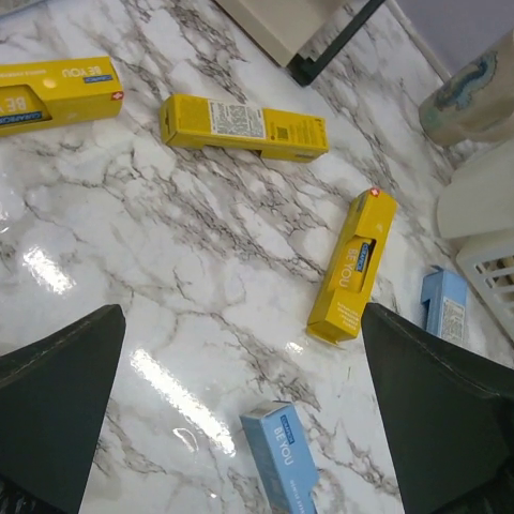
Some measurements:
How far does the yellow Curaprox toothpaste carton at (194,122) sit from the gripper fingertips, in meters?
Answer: Approximately 0.258m.
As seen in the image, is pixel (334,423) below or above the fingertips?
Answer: In the image, pixel (334,423) is below the fingertips.
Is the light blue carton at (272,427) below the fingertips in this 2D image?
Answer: Yes.
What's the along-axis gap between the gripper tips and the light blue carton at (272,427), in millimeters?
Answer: 27mm along the approach axis.
